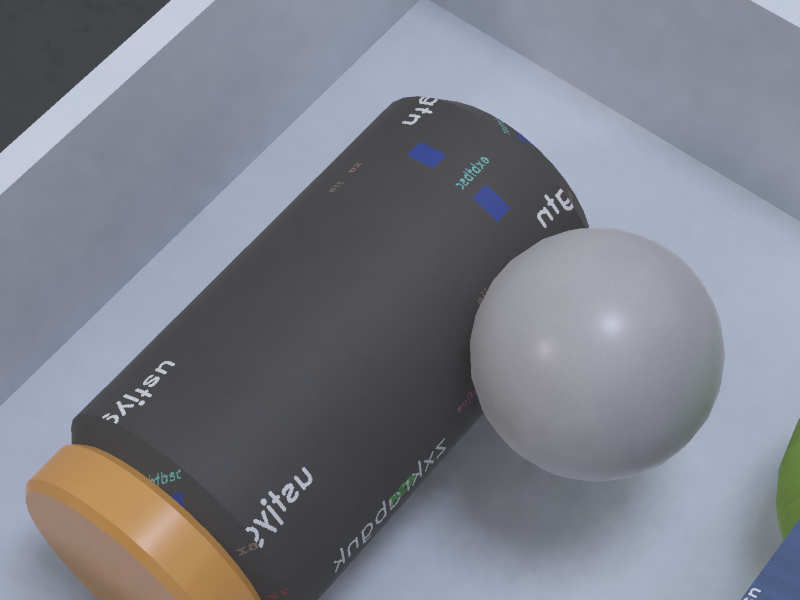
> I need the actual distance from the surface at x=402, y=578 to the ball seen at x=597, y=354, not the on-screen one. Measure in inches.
4 in
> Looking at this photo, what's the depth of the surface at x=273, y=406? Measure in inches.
17 in
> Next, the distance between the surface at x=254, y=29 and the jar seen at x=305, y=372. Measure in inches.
5 in
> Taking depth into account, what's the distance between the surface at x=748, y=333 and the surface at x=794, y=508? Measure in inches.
3 in
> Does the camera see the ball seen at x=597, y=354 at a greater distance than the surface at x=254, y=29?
nope
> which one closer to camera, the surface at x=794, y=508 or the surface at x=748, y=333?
the surface at x=794, y=508
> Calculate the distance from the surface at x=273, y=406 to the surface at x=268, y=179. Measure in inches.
5 in
